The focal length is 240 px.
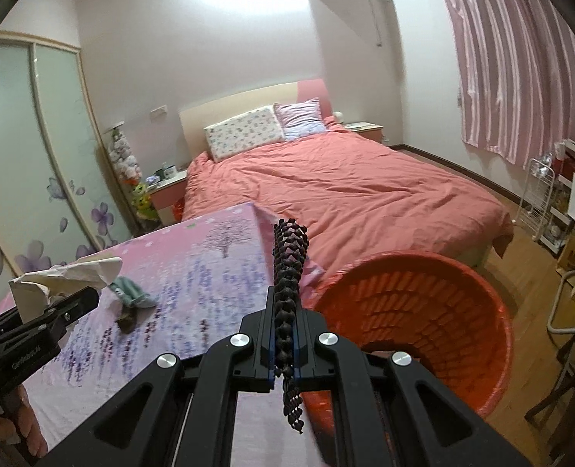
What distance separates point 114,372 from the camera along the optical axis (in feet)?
0.695

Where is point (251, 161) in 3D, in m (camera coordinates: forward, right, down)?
(1.719, -0.273, -0.542)

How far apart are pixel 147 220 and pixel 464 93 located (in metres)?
3.404

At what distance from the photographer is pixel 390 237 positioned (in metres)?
0.715

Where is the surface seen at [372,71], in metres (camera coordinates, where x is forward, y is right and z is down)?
(2.156, 0.998, -1.880)

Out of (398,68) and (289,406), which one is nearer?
(289,406)

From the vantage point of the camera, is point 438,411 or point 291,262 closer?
point 438,411

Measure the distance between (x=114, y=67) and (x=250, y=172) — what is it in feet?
6.067

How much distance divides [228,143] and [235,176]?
22.98 inches

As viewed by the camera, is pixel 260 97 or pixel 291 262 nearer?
pixel 291 262

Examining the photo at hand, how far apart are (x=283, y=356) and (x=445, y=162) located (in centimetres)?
292.0

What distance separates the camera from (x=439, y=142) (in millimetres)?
2164

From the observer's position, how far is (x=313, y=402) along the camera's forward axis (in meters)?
0.181

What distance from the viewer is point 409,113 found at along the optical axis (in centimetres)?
240.4

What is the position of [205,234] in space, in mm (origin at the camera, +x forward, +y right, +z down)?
(457, -164, 1)

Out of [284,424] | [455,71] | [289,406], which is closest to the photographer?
[289,406]

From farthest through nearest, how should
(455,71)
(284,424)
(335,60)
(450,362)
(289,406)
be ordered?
(335,60) > (455,71) > (450,362) > (284,424) > (289,406)

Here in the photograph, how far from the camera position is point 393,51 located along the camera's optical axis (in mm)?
2050

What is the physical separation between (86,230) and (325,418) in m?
1.955

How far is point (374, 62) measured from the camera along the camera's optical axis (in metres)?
2.098

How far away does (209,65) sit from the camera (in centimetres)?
172.7

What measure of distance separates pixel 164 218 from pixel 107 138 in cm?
103.1

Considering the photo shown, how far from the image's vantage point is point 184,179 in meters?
1.877
